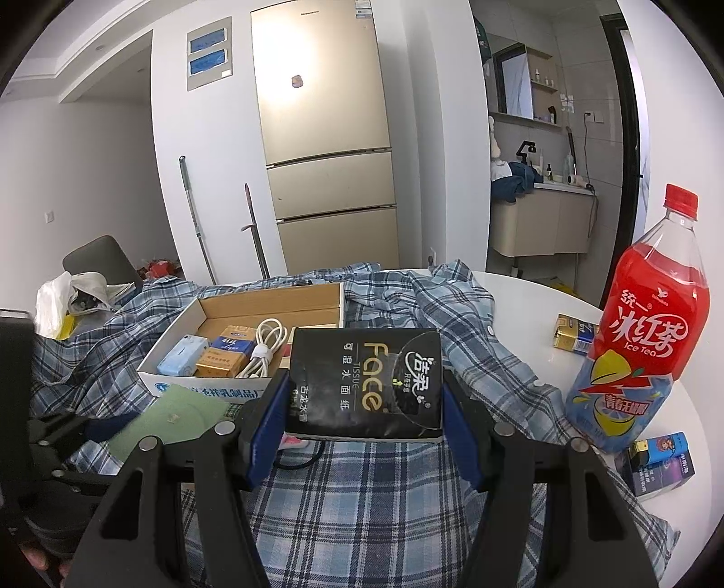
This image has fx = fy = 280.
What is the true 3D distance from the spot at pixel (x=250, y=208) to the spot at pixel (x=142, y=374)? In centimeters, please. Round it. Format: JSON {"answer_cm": 123}
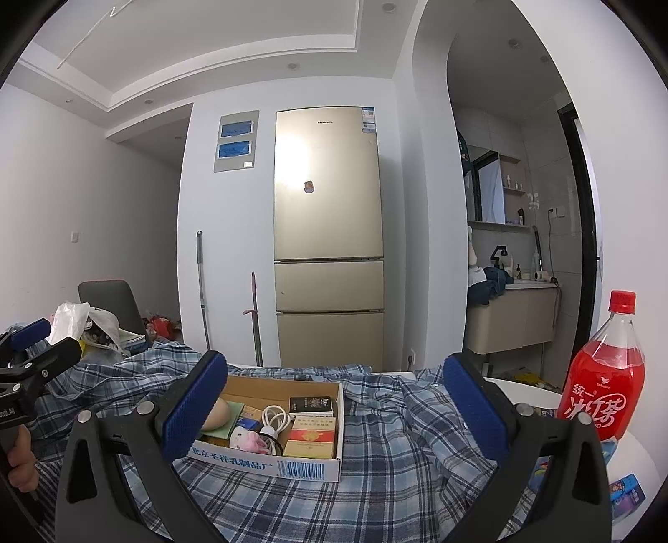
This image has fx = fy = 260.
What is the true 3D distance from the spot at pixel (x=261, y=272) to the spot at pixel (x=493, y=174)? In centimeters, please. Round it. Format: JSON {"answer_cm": 198}
